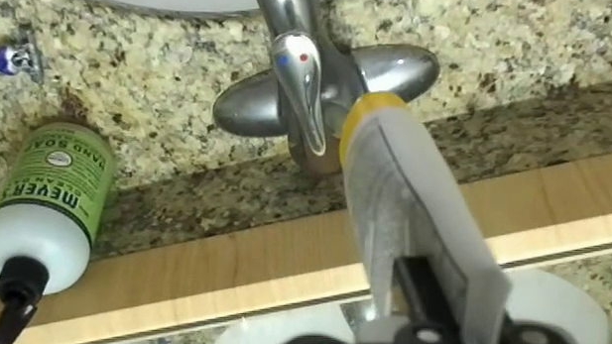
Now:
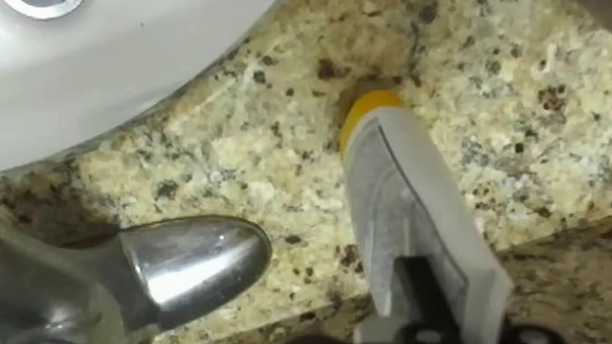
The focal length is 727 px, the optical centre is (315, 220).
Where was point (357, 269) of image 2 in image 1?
[489, 90]
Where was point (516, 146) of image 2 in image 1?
[604, 17]
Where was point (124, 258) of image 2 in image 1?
[356, 65]
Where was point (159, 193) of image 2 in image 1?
[379, 27]
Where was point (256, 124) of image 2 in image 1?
out of view
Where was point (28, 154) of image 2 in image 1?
out of view
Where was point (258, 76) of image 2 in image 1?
out of view
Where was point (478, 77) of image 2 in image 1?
out of view
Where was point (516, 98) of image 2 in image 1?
out of view
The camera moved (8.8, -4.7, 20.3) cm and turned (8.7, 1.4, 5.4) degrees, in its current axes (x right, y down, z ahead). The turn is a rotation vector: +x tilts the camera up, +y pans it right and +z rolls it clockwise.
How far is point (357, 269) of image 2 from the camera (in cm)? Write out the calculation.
Match in image 1: (489, 90)
Lens distortion: small
With the camera's turn undone = (489, 90) rotated by (-8.7, -1.4, -5.4) degrees = (460, 187)
Disparity in x = 460 - 357 = 103 px
Pixels from centre = 460 - 315 = 145 px
Depth = (focal length · move right - pixels from centre · move ahead) / disparity = (727 · 8.8 - 145 · 20.3) / 103 = (6397.6 - 2943.5) / 103 = 3454.1 / 103 = 33.5 cm
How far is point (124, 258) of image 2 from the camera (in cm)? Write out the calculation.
Match in image 1: (356, 65)
Lens distortion: small
With the camera's turn undone = (356, 65) rotated by (-8.7, -1.4, -5.4) degrees = (328, 175)
Disparity in x = 328 - 124 = 204 px
Pixels from centre = 328 - 315 = 13 px
Depth = (focal length · move right - pixels from centre · move ahead) / disparity = (727 · 8.8 - 13 · 20.3) / 204 = (6397.6 - 263.9) / 204 = 6133.7 / 204 = 30.1 cm
